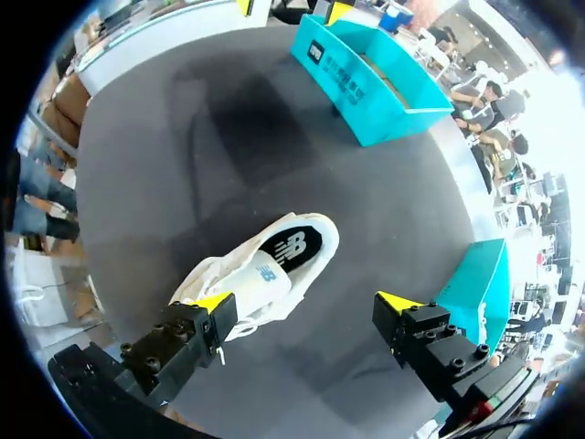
(1) Give the depth of point column 425, row 273 relative to the camera.
Solution: 38.3 centimeters
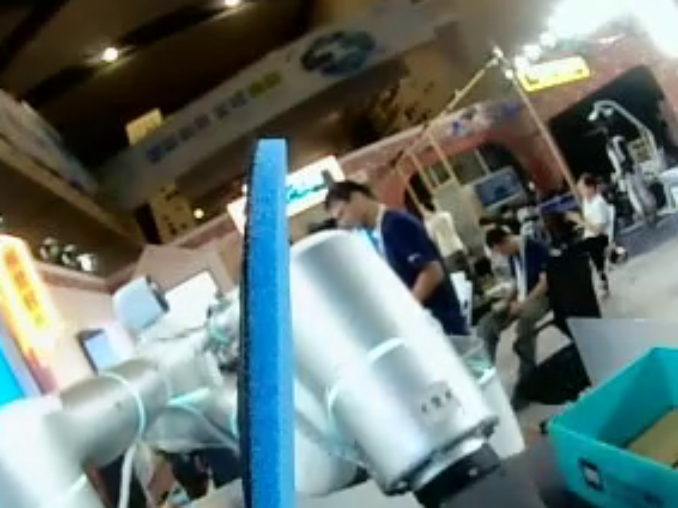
(2) Give the depth of point column 533, row 305 relative to the camera.
Solution: 314.0 centimeters
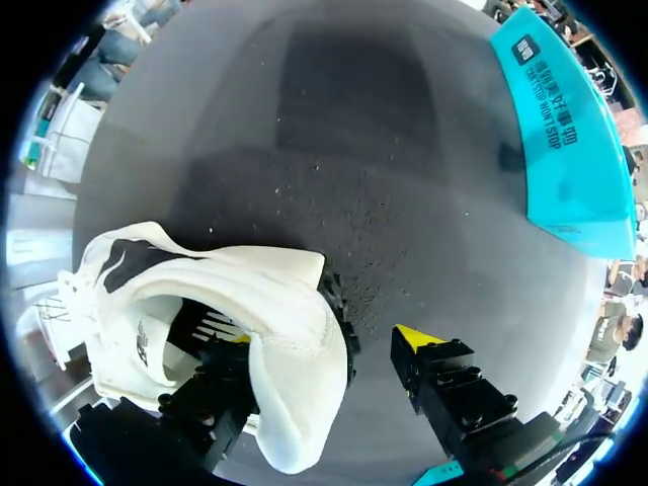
(3) Give the depth of point column 333, row 140 relative to the camera.
Solution: 15.4 centimeters
